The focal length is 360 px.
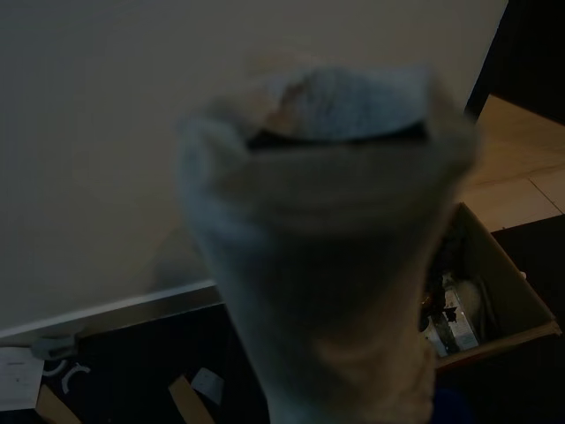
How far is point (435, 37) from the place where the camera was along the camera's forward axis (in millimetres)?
340

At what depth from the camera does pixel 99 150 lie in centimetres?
34.9

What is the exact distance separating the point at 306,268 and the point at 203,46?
0.266 meters

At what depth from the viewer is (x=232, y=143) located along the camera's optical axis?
0.343 ft

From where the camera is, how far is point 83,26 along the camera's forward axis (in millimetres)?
266

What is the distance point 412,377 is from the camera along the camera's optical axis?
0.134 m

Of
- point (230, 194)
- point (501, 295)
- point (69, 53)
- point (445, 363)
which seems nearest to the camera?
point (230, 194)

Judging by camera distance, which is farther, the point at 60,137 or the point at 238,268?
the point at 60,137

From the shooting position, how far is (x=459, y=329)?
18.87 inches

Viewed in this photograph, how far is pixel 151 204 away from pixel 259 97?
13.45 inches

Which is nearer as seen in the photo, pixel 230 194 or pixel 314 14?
pixel 230 194

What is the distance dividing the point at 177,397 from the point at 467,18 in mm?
596

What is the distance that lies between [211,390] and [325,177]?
1.736ft

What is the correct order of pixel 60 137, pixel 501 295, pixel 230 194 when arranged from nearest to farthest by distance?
pixel 230 194, pixel 60 137, pixel 501 295

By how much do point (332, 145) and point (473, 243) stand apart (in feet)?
1.732

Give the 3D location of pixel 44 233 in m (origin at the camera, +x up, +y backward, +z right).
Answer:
(-0.025, -0.415, -0.275)

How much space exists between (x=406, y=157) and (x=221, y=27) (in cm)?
24.6

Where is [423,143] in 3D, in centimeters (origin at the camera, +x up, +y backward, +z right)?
(2.1, -10.7, 4.2)

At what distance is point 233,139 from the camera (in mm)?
105

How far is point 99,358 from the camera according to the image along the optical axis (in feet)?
1.894

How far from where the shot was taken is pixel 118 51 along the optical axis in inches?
11.25

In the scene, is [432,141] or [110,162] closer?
[432,141]

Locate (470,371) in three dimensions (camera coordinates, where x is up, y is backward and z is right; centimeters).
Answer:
(-22.8, -51.2, 27.1)
